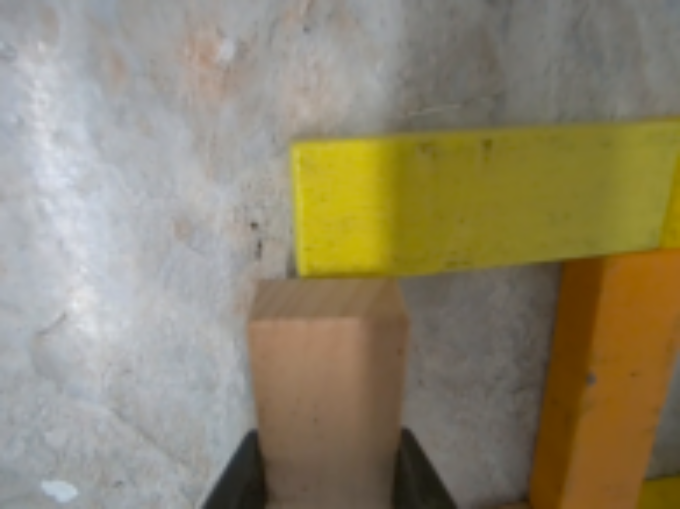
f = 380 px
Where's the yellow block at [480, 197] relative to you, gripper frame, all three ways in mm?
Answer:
Right by 34 millimetres; up by 55 millimetres; forward by 17 millimetres
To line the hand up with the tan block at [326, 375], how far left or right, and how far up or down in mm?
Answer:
Right by 0 millimetres; up by 28 millimetres
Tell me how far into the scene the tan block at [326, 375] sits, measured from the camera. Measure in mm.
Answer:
78 millimetres
